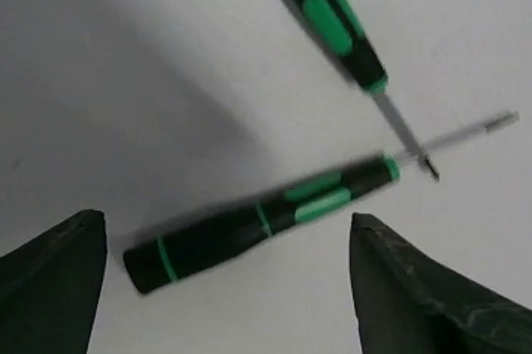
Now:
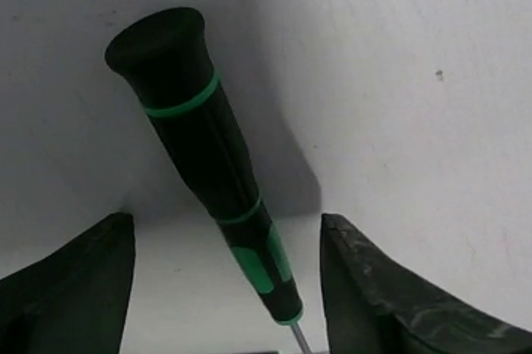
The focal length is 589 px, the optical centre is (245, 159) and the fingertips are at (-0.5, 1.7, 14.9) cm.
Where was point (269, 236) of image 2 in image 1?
out of view
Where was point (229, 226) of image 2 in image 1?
out of view
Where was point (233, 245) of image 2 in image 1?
[301, 1]
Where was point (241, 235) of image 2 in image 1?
out of view
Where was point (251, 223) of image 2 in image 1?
out of view
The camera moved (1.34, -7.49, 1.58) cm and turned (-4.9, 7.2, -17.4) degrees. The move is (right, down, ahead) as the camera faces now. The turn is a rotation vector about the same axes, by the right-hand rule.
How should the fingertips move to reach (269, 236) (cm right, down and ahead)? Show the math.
Same point in image 1: out of view, so can't triangulate
Depth ~ 14.7 cm
Right of the camera = (x - centre x) * depth / focal length = (269 - 245) * 14.7 / 589 = 0.6 cm
Down from the camera = (y - centre y) * depth / focal length = (236 - 159) * 14.7 / 589 = 1.9 cm
Offset = (right, down, depth) - fingertips = (0.6, 1.9, 14.7) - (-0.5, 1.7, 14.9) = (1.1, 0.2, -0.2) cm
Would the fingertips close on that exact spot? yes
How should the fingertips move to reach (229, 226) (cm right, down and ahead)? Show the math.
Same point in image 1: out of view, so can't triangulate
Depth ~ 13.9 cm
Right of the camera = (x - centre x) * depth / focal length = (229 - 245) * 13.9 / 589 = -0.4 cm
Down from the camera = (y - centre y) * depth / focal length = (226 - 159) * 13.9 / 589 = 1.6 cm
Offset = (right, down, depth) - fingertips = (-0.4, 1.6, 13.9) - (-0.5, 1.7, 14.9) = (0.1, -0.1, -1.0) cm
Would the fingertips close on that exact spot? yes
